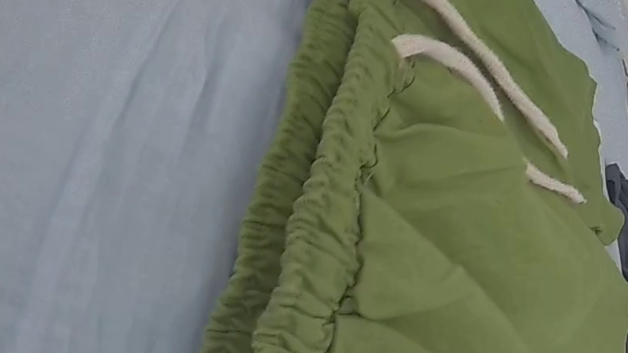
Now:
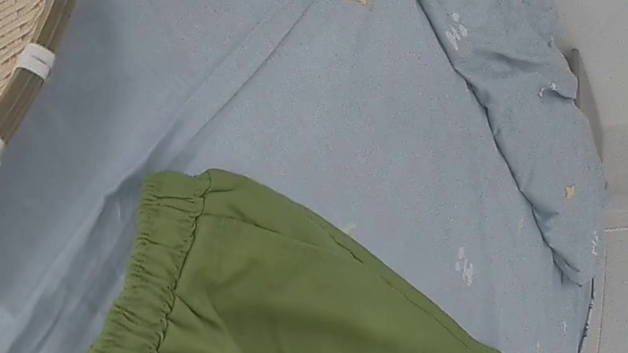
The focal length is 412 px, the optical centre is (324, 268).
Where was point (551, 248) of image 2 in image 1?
[584, 8]
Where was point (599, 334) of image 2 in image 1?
out of view
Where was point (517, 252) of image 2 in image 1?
out of view
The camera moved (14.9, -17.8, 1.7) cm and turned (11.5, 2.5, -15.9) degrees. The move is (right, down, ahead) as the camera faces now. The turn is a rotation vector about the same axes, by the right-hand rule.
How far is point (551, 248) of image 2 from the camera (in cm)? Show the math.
In image 1: (584, 8)
Lens distortion: too large to triangulate
Estimated depth ~ 73.5 cm
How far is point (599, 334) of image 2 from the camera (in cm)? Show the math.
In image 1: out of view, so can't triangulate
Estimated depth ~ 99.4 cm
